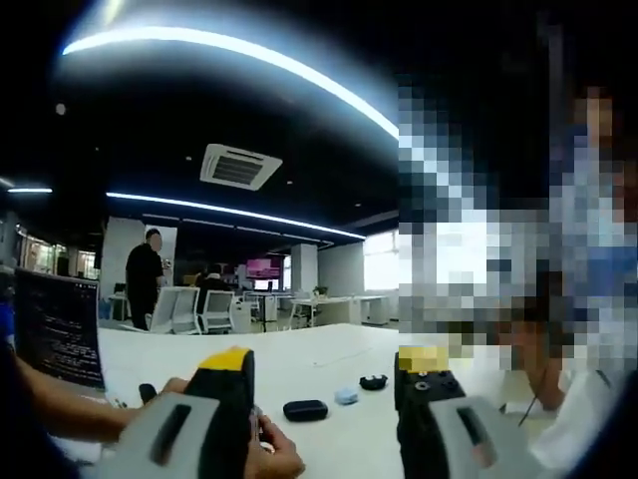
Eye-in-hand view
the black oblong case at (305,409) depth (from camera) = 34 centimeters
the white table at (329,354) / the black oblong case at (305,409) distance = 46 centimeters
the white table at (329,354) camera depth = 79 centimeters
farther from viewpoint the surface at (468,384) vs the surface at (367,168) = The surface at (367,168)
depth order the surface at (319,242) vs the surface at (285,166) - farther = The surface at (319,242)
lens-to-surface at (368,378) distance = 48 centimeters
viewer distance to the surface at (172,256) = 313 centimeters
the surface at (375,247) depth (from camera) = 575 centimeters
